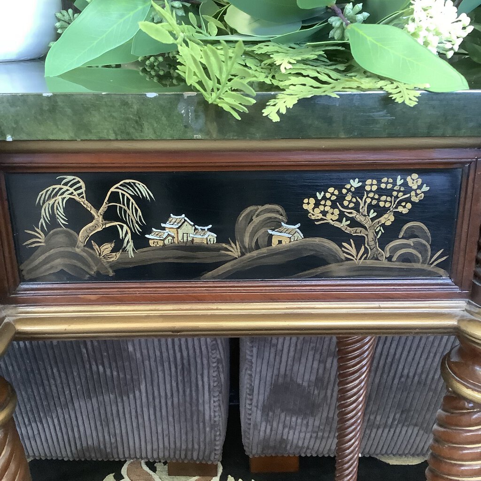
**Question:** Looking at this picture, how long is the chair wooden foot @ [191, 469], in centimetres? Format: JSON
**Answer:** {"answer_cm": 7.2}

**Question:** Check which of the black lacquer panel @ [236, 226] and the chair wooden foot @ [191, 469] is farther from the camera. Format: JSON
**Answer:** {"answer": "chair wooden foot"}

